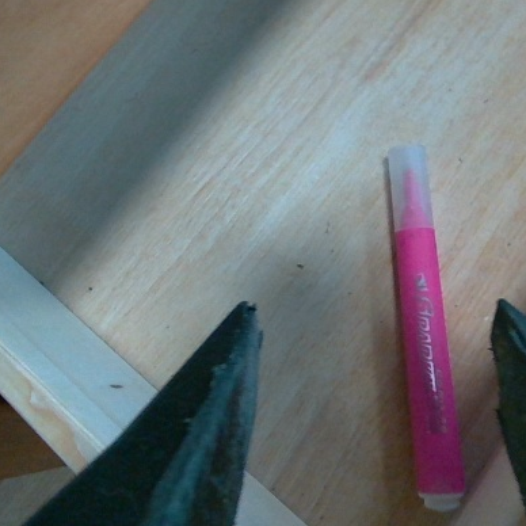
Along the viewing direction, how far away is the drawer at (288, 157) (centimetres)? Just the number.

24.5

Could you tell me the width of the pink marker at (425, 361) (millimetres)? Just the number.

16

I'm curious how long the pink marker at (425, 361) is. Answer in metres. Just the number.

0.141

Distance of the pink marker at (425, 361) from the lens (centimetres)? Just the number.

19.5

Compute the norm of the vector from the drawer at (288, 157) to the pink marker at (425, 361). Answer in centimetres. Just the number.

10.7

